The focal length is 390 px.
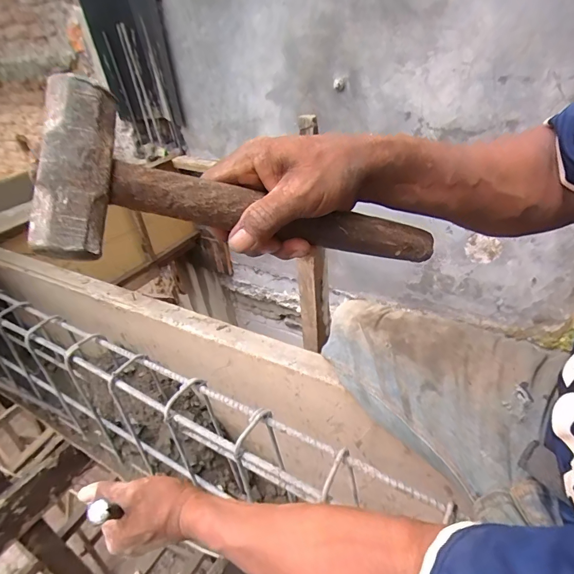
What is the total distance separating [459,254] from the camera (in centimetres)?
129.4

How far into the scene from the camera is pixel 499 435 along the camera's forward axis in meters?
0.37

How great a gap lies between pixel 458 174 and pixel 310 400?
444 millimetres

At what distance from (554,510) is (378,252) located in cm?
24.0

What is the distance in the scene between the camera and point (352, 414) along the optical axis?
60.3cm

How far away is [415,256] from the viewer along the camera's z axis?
0.36 m

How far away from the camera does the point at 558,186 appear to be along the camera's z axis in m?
0.34

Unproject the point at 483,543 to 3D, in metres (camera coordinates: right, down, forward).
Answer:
(0.096, 0.125, 0.189)

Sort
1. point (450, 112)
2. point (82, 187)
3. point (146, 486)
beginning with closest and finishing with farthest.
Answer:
point (82, 187)
point (146, 486)
point (450, 112)

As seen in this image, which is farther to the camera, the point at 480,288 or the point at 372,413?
the point at 480,288

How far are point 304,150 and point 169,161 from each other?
1514mm

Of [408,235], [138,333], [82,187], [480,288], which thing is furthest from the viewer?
[480,288]

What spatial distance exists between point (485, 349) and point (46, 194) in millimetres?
459

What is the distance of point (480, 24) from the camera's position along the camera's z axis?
36.26 inches

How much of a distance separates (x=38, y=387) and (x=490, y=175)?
1104 mm

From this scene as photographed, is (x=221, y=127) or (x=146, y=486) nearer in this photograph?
(x=146, y=486)

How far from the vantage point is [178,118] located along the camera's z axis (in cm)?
150.9

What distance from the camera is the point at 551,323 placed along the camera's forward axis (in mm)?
1248

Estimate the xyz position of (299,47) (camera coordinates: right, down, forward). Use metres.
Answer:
(0.036, -0.704, 1.138)

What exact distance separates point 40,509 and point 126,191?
3.667ft

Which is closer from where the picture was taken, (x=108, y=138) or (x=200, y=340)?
(x=108, y=138)

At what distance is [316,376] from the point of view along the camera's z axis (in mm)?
612

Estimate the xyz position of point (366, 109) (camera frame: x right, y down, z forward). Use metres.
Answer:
(0.236, -0.524, 1.144)
